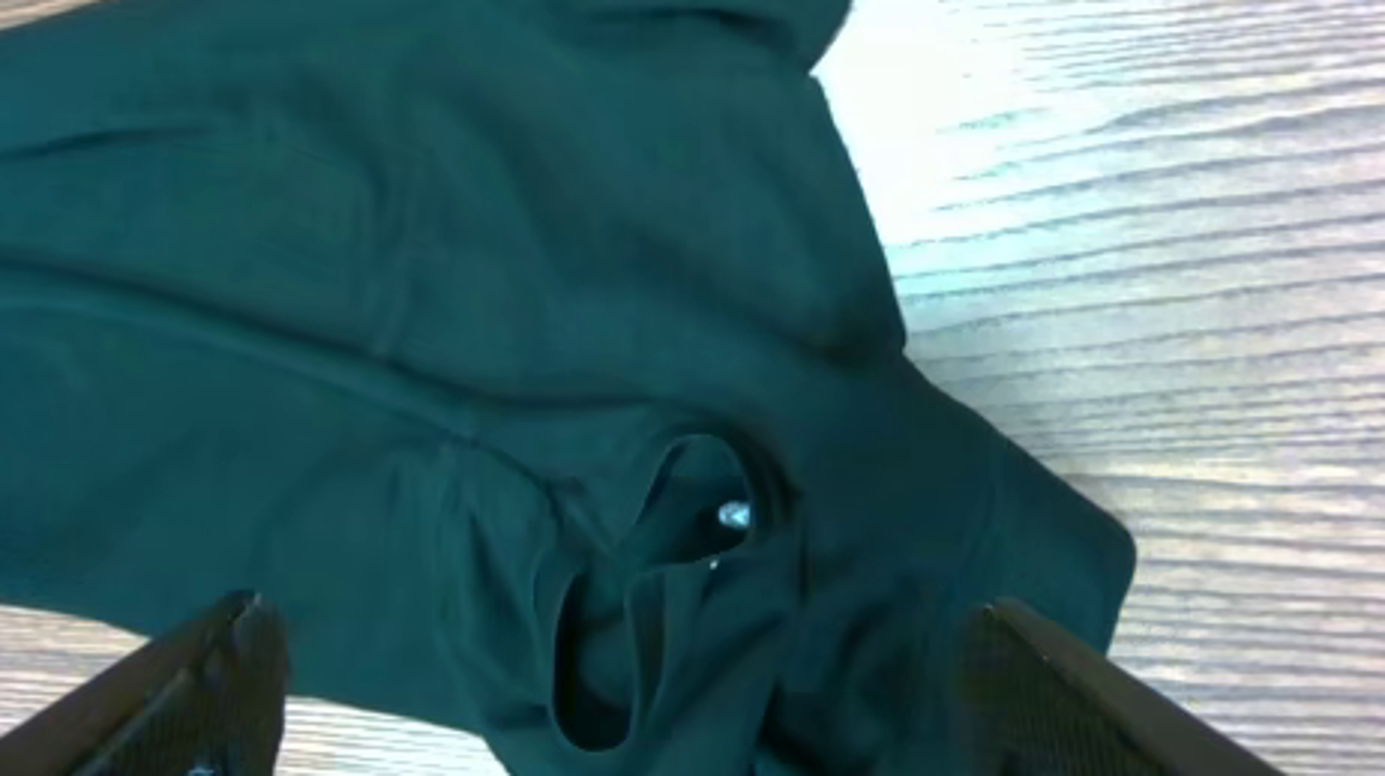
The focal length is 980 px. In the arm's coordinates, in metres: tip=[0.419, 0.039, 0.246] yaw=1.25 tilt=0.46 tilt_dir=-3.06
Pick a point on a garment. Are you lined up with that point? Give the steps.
Garment: pixel (313, 280)
Going straight down, the gripper lands at: (757, 393)
Gap right in the image ≈ -0.173 m
Gap up in the image ≈ 0.038 m
Image right, in the arm's axes = (cos(yaw), sin(yaw)) = (cos(1.25), sin(1.25)) = (0.315, 0.949)
Image up, in the arm's axes = (-sin(yaw), cos(yaw)) = (-0.949, 0.315)
Move = gap right · image right + gap up · image up = -0.173 · (0.315, 0.949) + 0.038 · (-0.949, 0.315) = (-0.091, -0.152) m
Target = tip + move = (0.419, 0.039) + (-0.091, -0.152) = (0.328, -0.113) m
Length of the move = √((-0.091)² + (-0.152)²) = 0.177 m
Lined up (within 0.02 m)? 0.177 ≥ 0.02, so no
